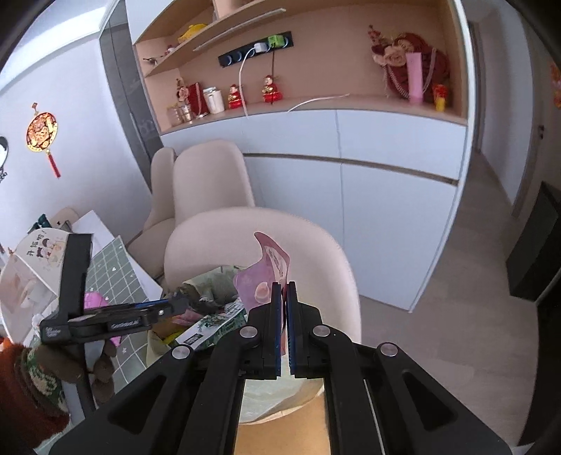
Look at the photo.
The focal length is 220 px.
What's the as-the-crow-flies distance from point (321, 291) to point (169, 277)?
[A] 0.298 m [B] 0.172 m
[A]

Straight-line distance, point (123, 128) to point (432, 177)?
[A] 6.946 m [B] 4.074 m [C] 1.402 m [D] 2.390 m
[D]

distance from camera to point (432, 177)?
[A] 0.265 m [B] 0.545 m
[B]

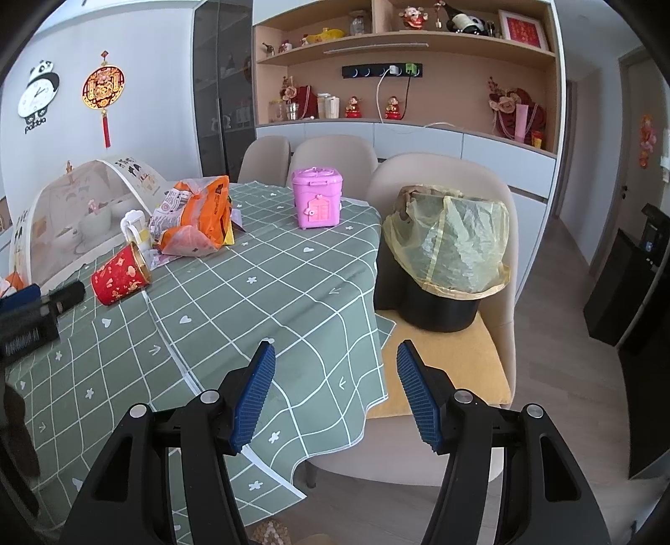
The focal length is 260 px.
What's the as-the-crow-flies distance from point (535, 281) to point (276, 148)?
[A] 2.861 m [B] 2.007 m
[B]

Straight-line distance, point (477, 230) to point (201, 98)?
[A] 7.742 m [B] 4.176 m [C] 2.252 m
[C]

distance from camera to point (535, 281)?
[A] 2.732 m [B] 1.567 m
[B]

